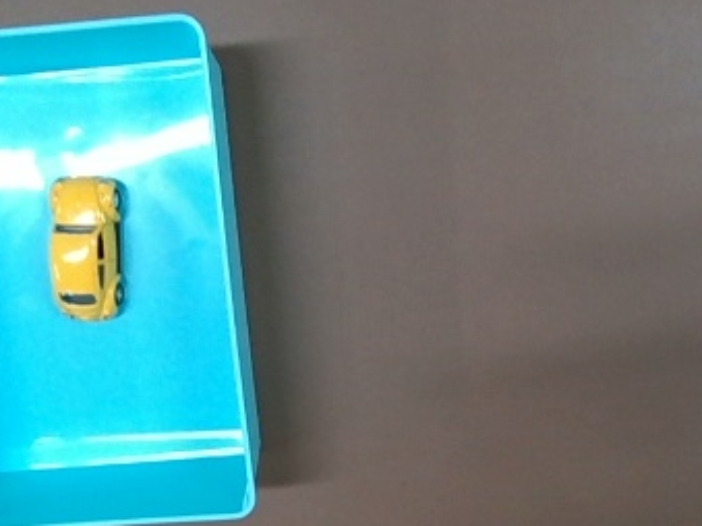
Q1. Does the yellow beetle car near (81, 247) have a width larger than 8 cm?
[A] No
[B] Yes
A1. [A] No

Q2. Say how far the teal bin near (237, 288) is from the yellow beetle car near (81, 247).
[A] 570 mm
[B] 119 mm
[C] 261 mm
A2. [B] 119 mm

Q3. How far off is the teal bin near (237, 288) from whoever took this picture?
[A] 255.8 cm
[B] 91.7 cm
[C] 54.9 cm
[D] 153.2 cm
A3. [C] 54.9 cm

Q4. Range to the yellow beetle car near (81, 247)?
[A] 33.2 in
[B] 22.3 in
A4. [B] 22.3 in

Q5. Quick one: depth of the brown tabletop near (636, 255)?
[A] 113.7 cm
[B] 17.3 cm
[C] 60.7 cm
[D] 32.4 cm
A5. [C] 60.7 cm

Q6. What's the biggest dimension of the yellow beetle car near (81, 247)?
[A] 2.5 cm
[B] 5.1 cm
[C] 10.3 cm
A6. [C] 10.3 cm

